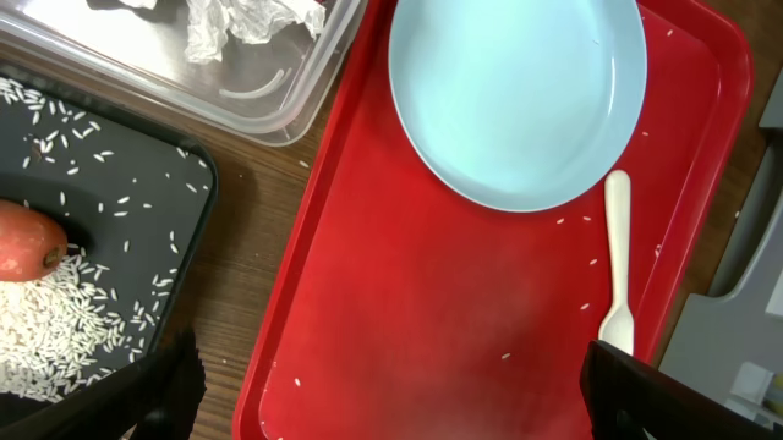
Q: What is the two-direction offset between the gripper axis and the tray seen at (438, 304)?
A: right: 3.3 centimeters; down: 10.5 centimeters
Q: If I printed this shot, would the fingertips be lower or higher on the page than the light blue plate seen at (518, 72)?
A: lower
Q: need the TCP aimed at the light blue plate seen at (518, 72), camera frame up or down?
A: up
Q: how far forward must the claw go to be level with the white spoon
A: 17.2 centimeters
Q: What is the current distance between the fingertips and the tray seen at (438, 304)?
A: 19.1 centimeters
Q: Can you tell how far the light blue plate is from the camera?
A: 27.3 centimeters
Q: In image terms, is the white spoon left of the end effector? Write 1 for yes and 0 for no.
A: 0
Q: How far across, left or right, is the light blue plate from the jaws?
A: right: 8.7 centimeters
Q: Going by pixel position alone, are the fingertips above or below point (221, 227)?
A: below
